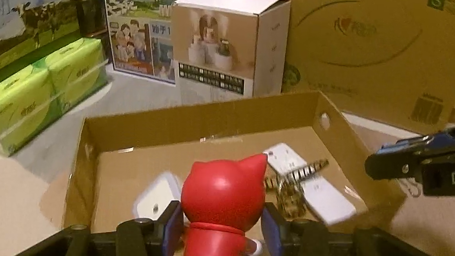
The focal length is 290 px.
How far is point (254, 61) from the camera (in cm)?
35.3
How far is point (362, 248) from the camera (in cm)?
7.8
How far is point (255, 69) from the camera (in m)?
0.361
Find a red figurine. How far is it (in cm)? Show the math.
Position in the image: (223, 195)
Endpoints: (185, 214), (258, 219)
Apparent span = sqrt((258 - 185)^2 + (219 - 214)^2) = 73 px
Real span ≈ 3.6 cm
Distance = focal length * real span / apparent span = 290 * 3.6 / 73 = 14.3 cm
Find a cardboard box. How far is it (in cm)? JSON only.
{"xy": [227, 37], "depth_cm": 35.1}
